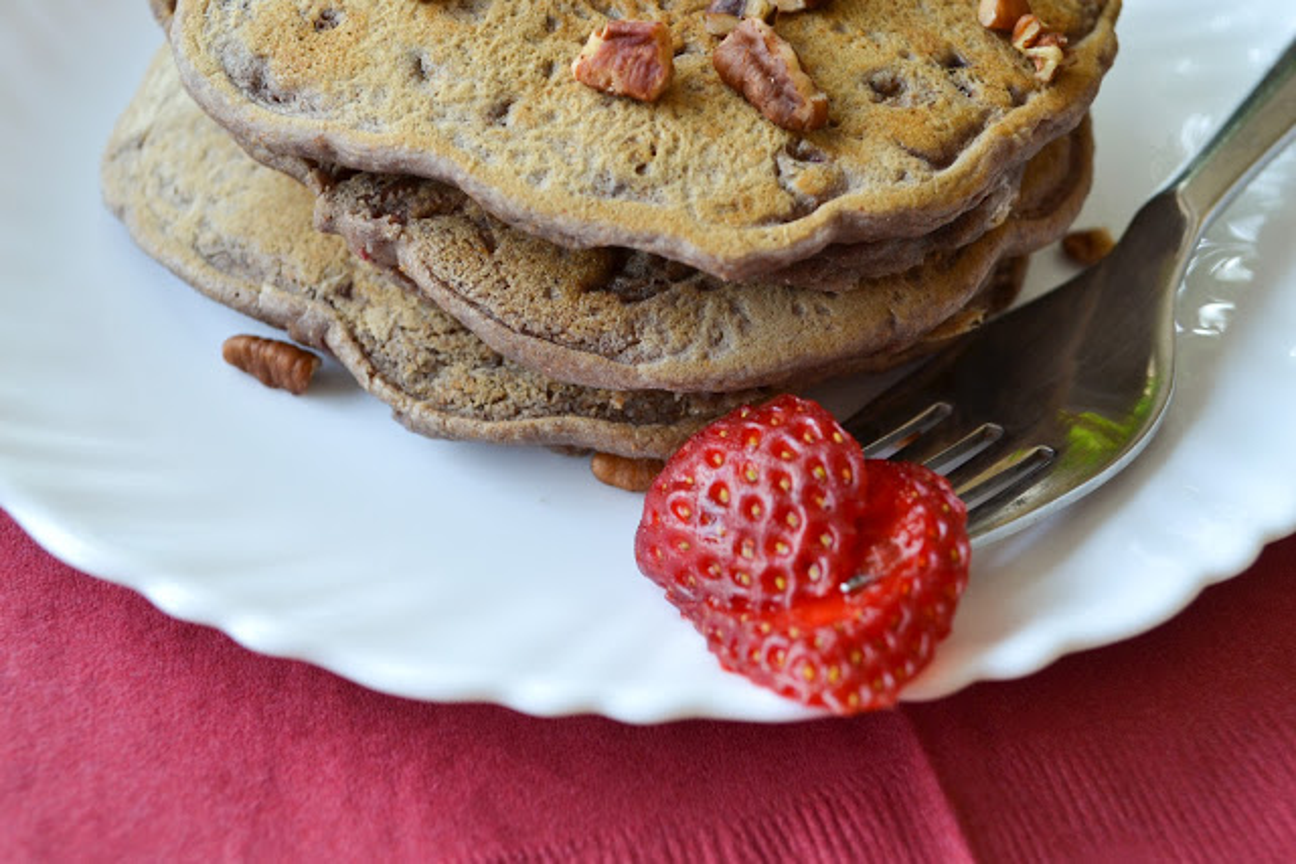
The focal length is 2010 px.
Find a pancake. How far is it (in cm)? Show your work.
Pixel: (663, 294)
Edges: (316, 221), (1051, 239)
Apparent size = √((1051 − 316)² + (239 − 221)²) = 735 px
Physical size ≈ 8.7 cm
Depth = focal length × physical size ÷ apparent size = 2010 × 8.7 ÷ 735 = 23.8 cm
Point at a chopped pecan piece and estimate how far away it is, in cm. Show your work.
Pixel: (770, 77)
Edges: (730, 35), (819, 126)
Apparent size = √((819 − 730)² + (126 − 35)²) = 127 px
Physical size ≈ 1.5 cm
Depth = focal length × physical size ÷ apparent size = 2010 × 1.5 ÷ 127 = 23.7 cm
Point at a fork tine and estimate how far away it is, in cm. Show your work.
Pixel: (896, 429)
Edges: (851, 434), (952, 411)
Apparent size = √((952 − 851)² + (434 − 411)²) = 104 px
Physical size ≈ 1.3 cm
Depth = focal length × physical size ÷ apparent size = 2010 × 1.3 ÷ 104 = 25.1 cm
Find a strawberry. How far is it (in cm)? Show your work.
Pixel: (782, 555)
Edges: (665, 470), (944, 636)
Apparent size = √((944 − 665)² + (636 − 470)²) = 325 px
Physical size ≈ 3.6 cm
Depth = focal length × physical size ÷ apparent size = 2010 × 3.6 ÷ 325 = 22.3 cm
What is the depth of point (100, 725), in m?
0.226
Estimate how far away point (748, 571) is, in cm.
21.9
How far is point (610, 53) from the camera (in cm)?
22.9
